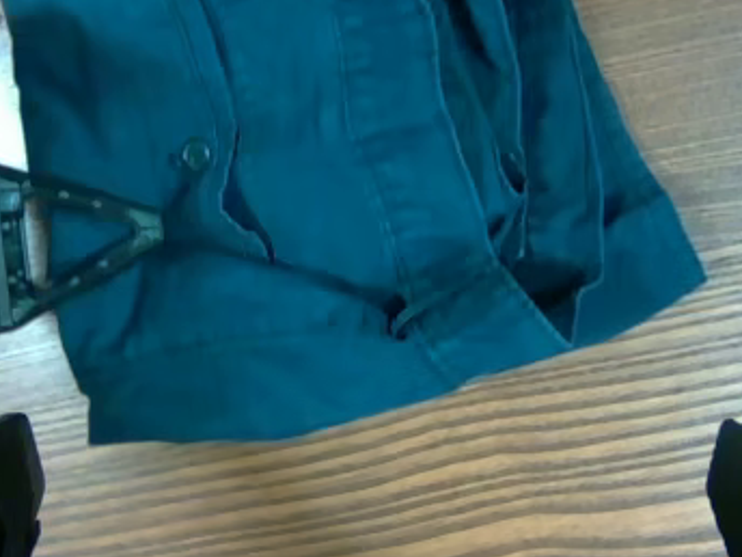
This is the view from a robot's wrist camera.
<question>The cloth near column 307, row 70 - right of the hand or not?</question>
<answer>nope</answer>
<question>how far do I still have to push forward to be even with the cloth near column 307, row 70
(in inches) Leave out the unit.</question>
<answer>9.7</answer>
